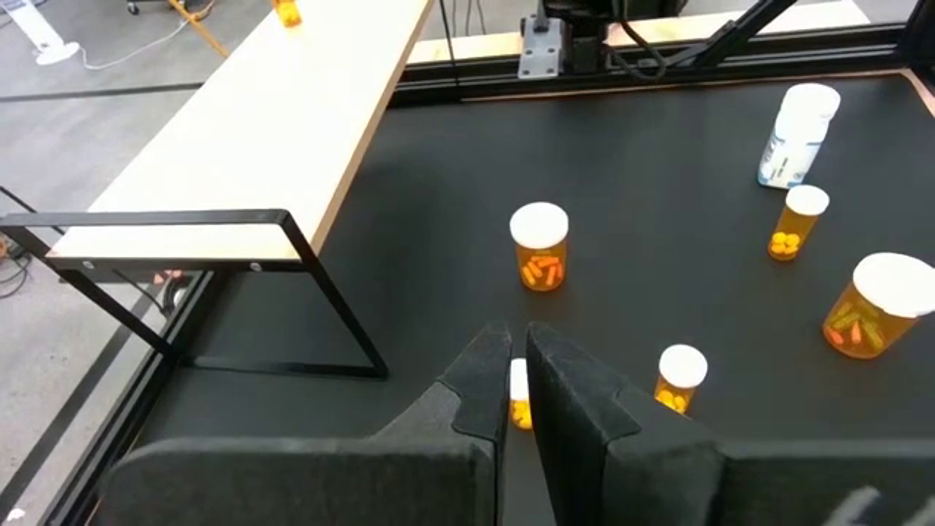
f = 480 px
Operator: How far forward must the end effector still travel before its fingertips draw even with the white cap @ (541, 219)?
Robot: Approx. 10.7 inches
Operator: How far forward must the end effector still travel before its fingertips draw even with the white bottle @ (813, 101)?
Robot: Approx. 12.6 inches
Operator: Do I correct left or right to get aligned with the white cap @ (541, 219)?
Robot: Right
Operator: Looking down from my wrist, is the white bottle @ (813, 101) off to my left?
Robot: No
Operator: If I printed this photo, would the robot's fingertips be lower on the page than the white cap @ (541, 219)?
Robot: Yes
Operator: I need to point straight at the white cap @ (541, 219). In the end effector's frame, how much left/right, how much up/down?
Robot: Right: 1.7 inches and down: 1.5 inches
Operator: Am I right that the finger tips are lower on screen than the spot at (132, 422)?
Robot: No
